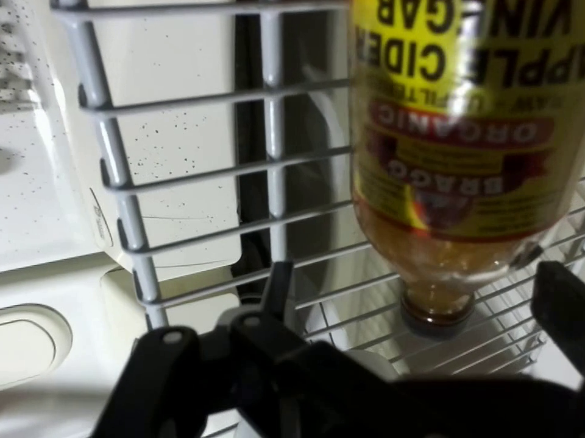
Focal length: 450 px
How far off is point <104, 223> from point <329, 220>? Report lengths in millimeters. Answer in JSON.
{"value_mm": 447}
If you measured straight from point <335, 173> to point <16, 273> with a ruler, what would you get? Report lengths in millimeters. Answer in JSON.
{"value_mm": 460}
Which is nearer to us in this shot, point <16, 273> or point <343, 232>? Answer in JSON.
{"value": "point <16, 273>"}
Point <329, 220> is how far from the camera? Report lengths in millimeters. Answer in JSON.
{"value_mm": 817}
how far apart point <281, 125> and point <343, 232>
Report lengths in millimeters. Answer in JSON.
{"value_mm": 645}
